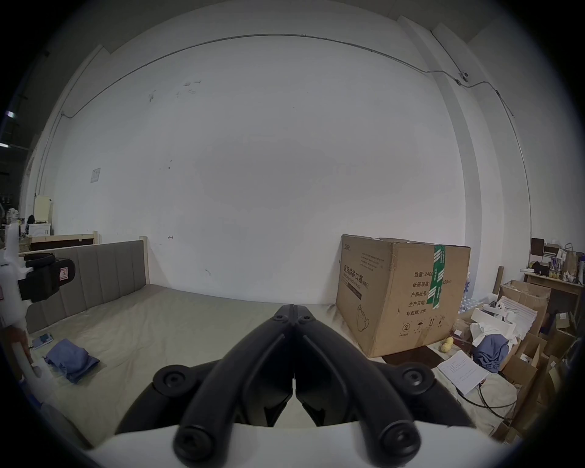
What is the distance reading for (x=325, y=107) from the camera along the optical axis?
1126mm

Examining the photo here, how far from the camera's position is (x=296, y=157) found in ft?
3.734

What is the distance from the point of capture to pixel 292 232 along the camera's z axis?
115.8 cm

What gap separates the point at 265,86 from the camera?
1.102 metres

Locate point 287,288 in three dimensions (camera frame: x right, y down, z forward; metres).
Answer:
(-0.033, 0.376, 1.169)

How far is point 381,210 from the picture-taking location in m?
1.174

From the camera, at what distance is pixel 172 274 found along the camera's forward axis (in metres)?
1.125

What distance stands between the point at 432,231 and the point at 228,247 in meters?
1.670

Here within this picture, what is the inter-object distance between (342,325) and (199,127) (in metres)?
1.730

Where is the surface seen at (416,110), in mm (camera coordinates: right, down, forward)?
(1252, -1244, 1141)

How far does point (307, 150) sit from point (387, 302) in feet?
3.486

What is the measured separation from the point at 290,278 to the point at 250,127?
114.6cm

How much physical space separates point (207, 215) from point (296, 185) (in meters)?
0.662

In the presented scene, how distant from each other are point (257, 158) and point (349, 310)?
1.146 m

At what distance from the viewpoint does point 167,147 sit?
42.80 inches

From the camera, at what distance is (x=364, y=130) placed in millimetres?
1142

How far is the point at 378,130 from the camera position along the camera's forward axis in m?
1.145

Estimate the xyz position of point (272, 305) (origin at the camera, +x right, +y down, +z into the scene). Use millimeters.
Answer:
(-129, 472, 1088)
